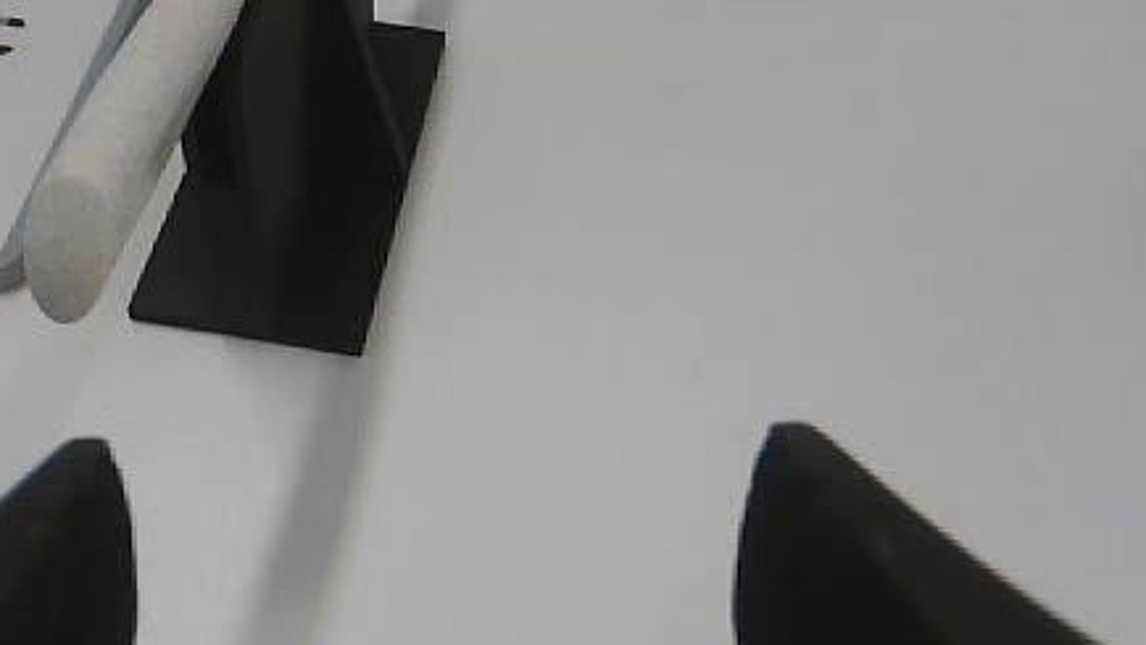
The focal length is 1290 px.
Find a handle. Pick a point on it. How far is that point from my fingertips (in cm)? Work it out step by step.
Where the fingertips would meet: pixel (445, 538), depth ≈ 12.1 cm
Handle: pixel (93, 190), depth ≈ 26.3 cm
Forward = object depth - fingertip depth = 26.3 - 12.1 = 14.2 cm
Right of the fingertips ≈ -7.3 cm
Down from the fingertips ≈ -4.1 cm
Distance = sqrt(forward^2 + right^2 + down^2) = sqrt(14.2^2 + (-7.3)^2 + (-4.1)^2) = 16.5 cm
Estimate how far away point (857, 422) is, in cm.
40.4
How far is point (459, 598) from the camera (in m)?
0.364
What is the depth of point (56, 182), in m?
0.264
